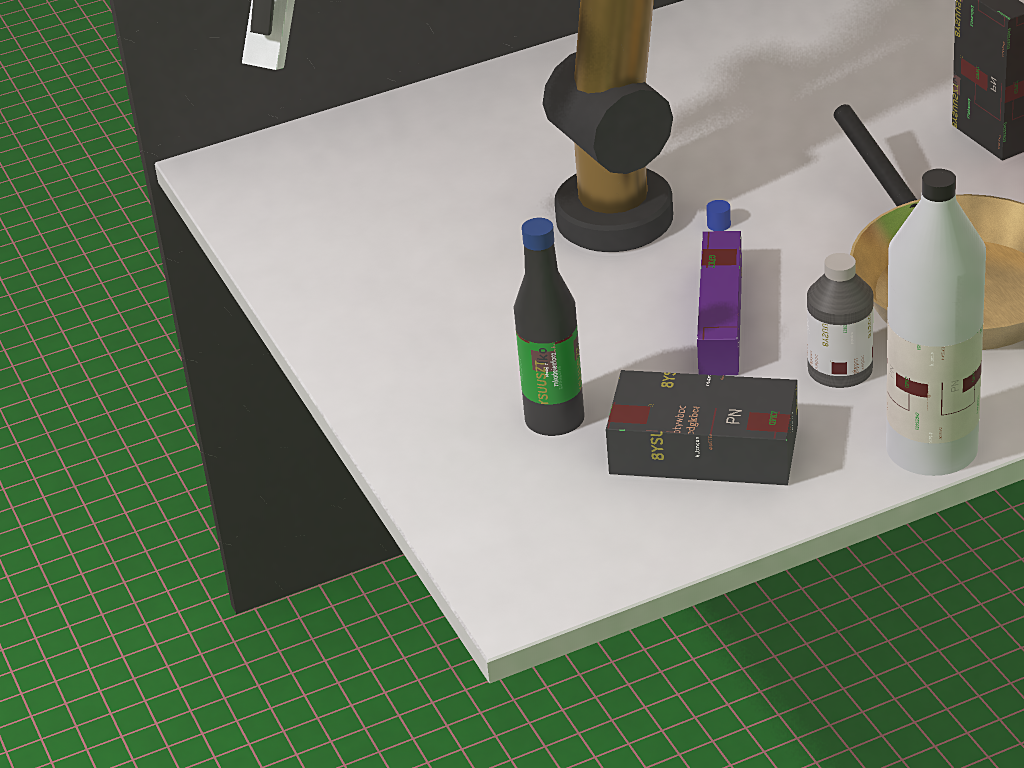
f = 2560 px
The distance of the bottle at (x=935, y=333) from point (x=705, y=269) is about 38 cm.
The camera's distance to the bottle at (x=935, y=333) comes out to 234 cm.
From where the picture was taken, point (x=526, y=392) is about 252 cm away.
Along the camera's viewing axis, the box at (x=720, y=303) is 261 cm out.
